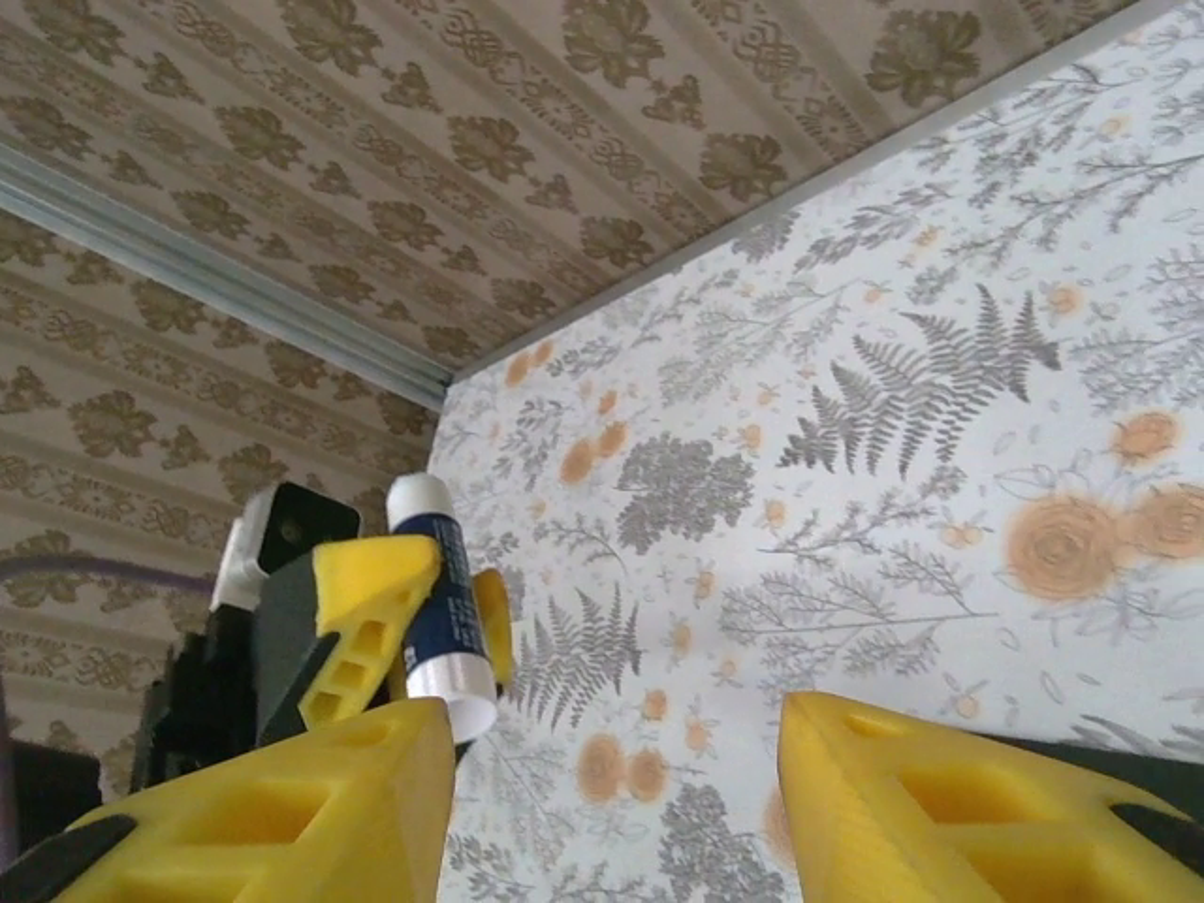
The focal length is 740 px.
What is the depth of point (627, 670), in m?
0.469
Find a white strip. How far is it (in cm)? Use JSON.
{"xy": [44, 196], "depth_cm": 67.6}
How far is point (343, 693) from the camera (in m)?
0.212
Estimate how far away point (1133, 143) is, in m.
0.350
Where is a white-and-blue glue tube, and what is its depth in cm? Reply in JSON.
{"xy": [444, 659], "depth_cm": 20.7}
